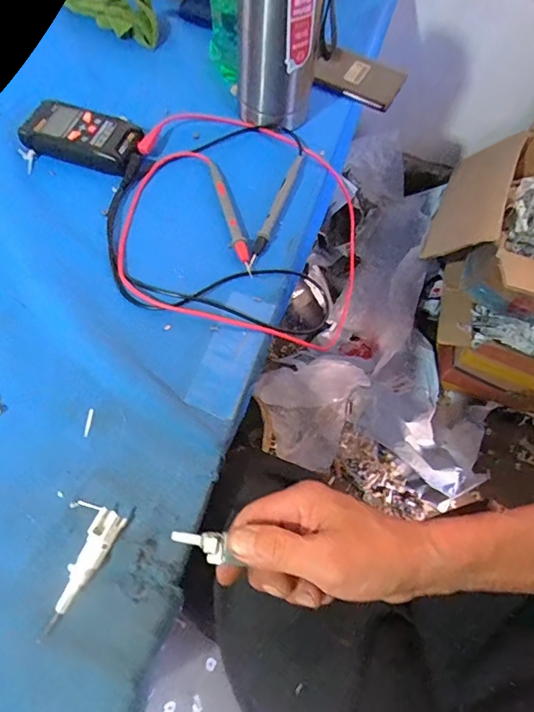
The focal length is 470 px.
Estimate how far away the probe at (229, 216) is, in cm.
45.4
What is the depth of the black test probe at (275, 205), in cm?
45.6
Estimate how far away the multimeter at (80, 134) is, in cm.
47.6
